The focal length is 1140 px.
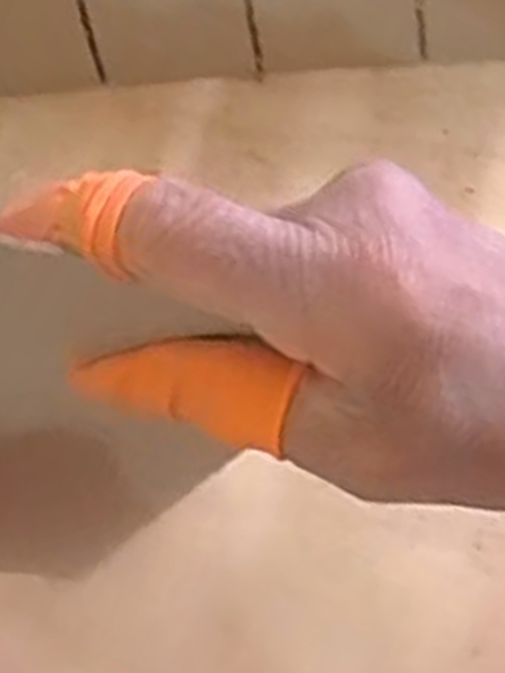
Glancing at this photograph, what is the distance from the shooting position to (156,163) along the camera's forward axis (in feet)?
1.895

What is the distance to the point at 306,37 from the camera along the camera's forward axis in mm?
569

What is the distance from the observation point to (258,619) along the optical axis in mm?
450

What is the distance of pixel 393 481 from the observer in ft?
0.774

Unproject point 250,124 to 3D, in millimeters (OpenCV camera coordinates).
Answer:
(-1, -108, 574)

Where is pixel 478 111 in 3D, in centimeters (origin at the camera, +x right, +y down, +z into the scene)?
(11.1, -11.1, 55.0)

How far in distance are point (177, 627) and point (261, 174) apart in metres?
0.215

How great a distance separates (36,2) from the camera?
22.12 inches

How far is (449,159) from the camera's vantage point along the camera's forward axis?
54.0cm

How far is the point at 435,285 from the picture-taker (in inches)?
8.45

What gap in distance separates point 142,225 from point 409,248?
51 mm

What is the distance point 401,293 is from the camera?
0.211 m

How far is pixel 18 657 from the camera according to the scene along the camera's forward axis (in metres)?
0.491

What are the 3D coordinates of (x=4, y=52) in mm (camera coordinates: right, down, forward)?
(-125, -145, 585)
